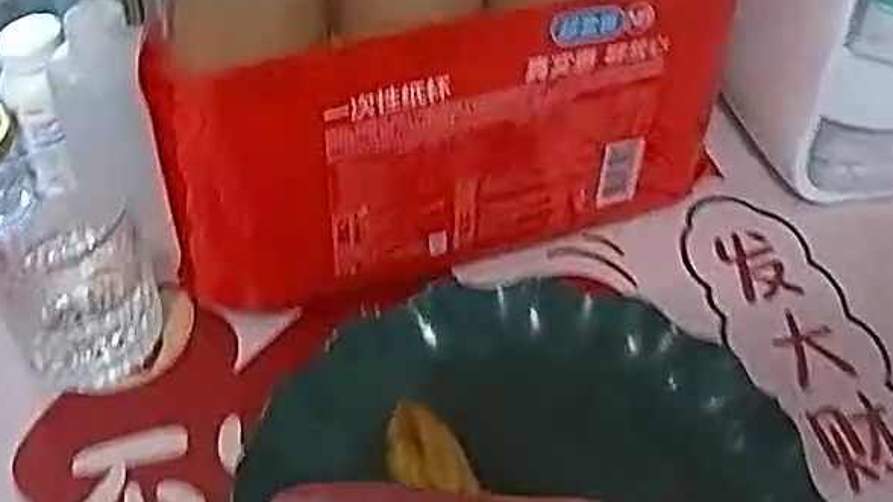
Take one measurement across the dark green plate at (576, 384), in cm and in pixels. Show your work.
Actual span ≈ 22.7 cm
Opposite edges: (280, 384), (804, 451)
Span in the image = sqrt((804 - 280)^2 + (451 - 384)^2) = 528 px
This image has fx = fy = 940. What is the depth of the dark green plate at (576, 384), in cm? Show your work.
Distance from the camera = focal length * actual span / span in the image = 940 * 22.7 / 528 = 40.4 cm
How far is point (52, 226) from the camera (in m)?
0.425
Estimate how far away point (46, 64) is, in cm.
42.6
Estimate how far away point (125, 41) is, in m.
0.419
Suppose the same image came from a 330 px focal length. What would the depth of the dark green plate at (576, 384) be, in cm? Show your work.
Distance from the camera = focal length * actual span / span in the image = 330 * 22.7 / 528 = 14.2 cm
